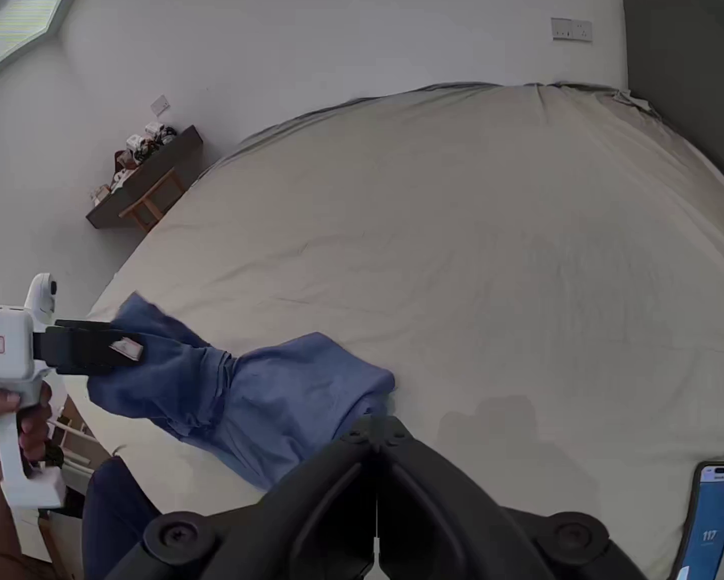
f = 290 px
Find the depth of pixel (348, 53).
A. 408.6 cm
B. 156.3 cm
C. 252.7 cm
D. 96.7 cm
D.
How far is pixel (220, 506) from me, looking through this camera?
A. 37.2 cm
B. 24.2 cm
B.
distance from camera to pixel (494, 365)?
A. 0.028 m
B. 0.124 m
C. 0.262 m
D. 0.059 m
C.
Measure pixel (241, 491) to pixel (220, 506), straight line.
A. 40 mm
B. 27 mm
A.
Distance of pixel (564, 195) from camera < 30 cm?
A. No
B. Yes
A.
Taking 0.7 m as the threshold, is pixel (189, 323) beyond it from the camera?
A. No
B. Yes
A.
